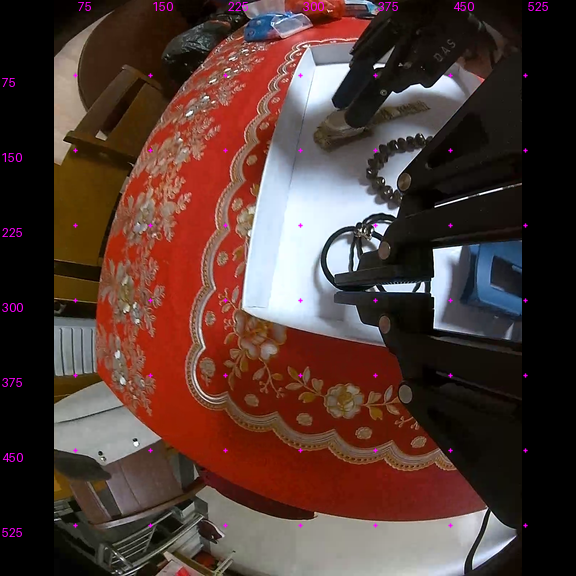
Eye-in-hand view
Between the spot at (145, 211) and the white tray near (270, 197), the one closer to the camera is the white tray near (270, 197).
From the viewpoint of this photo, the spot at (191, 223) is one hundred ninety-nine millimetres away.
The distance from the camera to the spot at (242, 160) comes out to one hundred eighty-nine millimetres.
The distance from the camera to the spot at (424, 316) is sixty-six millimetres.
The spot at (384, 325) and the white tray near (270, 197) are one hundred fourteen millimetres apart.
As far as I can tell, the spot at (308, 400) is one hundred forty-five millimetres from the camera.
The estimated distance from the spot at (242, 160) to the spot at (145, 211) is one hundred fifty-two millimetres.
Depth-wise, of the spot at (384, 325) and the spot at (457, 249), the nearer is the spot at (384, 325).
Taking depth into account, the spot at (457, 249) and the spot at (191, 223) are two hundred thirty-two millimetres apart.
